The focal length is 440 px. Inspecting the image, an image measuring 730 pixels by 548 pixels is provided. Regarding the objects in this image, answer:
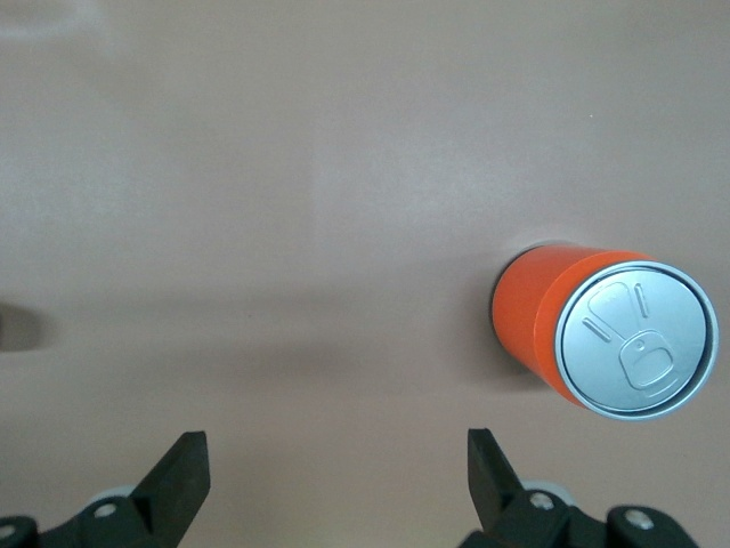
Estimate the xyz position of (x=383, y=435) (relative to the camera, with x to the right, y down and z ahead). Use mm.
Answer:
(24, 242, 667)

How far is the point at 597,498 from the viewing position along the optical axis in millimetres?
675

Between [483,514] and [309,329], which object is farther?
[309,329]

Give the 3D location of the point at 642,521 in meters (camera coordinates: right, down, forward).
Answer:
(0.061, 0.055, 0.098)

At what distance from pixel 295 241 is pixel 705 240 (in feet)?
1.929

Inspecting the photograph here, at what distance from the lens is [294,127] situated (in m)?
0.617

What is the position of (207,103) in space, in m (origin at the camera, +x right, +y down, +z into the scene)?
(-0.225, -0.241, 0.614)

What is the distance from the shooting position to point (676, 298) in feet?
1.438

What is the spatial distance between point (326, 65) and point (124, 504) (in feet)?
2.000

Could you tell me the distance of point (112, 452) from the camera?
2.216ft

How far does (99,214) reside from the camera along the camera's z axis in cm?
63.4

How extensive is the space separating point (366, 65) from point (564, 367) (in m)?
0.461

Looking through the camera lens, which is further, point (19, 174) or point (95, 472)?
point (95, 472)

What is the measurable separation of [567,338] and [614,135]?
1.117 feet

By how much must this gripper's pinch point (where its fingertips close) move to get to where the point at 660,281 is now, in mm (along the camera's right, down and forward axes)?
(303, -54, 272)

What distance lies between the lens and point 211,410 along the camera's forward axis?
0.666m

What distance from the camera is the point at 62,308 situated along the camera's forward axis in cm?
65.0

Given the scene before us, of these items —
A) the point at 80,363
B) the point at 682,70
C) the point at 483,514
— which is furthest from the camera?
the point at 80,363

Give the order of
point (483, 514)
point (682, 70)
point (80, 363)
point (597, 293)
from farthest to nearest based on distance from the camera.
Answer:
1. point (80, 363)
2. point (682, 70)
3. point (597, 293)
4. point (483, 514)

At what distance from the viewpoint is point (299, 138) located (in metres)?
0.619

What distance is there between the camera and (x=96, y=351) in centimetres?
65.7

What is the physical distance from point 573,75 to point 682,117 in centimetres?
16.4

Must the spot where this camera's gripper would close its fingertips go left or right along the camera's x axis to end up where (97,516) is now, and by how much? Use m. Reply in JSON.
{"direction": "left", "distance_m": 0.053}

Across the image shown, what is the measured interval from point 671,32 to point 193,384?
0.840m

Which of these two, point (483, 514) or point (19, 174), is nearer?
point (483, 514)

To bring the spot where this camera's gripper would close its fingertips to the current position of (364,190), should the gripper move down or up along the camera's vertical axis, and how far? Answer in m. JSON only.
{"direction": "up", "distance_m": 0.181}

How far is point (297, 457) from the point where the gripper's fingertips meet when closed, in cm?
56.3
